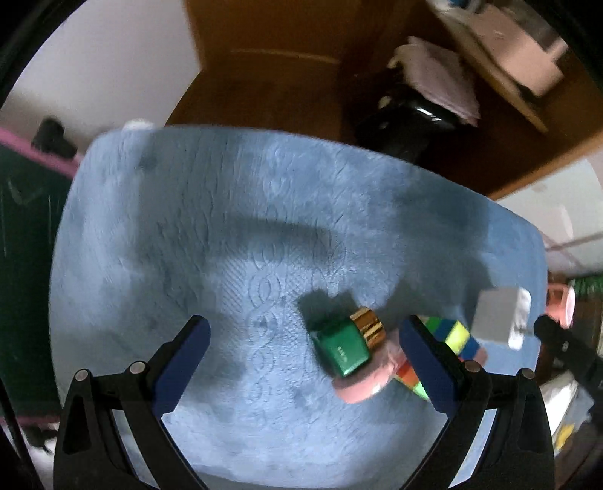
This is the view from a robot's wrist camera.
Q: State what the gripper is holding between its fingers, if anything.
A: Nothing; the gripper is open
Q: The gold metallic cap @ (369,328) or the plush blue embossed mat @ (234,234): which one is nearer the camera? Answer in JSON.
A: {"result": "gold metallic cap"}
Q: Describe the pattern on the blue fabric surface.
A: Embossed, cable-knit-like twists
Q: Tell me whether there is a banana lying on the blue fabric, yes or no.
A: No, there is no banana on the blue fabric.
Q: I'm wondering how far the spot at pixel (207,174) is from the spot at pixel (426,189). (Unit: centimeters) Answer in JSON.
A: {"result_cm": 19.4}
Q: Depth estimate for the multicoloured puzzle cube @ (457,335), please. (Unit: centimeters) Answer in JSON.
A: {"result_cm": 11.9}
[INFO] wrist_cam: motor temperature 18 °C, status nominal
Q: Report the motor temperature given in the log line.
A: 18 °C
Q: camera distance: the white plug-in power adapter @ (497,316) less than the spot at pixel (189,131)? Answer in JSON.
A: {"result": true}
